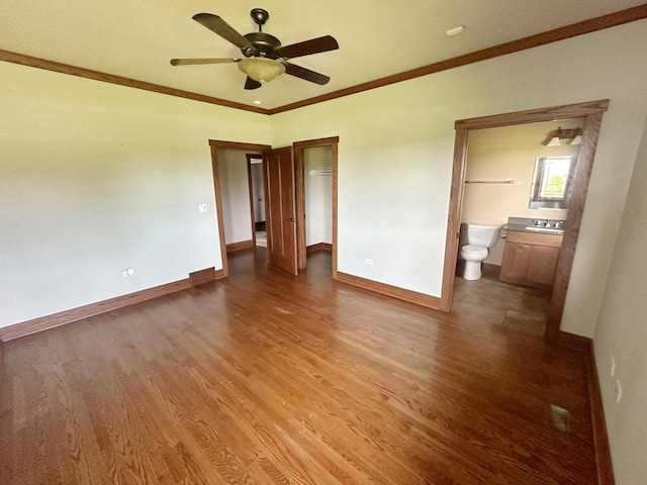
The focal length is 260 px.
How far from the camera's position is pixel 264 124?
178 inches

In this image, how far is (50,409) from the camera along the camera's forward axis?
71.9 inches

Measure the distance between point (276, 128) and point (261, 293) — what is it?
9.18 feet

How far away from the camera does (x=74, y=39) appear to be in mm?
2191

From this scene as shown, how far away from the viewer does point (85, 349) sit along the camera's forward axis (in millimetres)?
2498

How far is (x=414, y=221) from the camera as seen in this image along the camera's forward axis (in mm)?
3164

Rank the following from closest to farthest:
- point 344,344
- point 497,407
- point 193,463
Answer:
point 193,463 < point 497,407 < point 344,344

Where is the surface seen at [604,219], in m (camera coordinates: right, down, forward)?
(2.27, -0.18, 2.13)

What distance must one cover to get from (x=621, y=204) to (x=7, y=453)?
4454mm

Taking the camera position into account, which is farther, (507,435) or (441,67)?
(441,67)

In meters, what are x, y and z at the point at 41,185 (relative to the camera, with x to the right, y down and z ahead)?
(-2.87, -0.58, 2.69)

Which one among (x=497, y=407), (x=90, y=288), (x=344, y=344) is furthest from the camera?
(x=90, y=288)

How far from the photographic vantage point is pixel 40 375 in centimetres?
215

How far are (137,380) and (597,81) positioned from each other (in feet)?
14.0

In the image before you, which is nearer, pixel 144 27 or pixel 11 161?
pixel 144 27

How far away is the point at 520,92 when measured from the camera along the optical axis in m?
2.33

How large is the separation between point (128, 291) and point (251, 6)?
3382mm

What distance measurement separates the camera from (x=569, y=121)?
3.40 metres

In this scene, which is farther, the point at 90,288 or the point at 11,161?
the point at 90,288

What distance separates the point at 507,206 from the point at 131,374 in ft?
16.4

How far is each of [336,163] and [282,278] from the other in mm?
1962

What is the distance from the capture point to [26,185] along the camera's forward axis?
8.57 ft

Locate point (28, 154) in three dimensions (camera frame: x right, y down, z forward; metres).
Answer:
(-2.89, -0.87, 2.59)
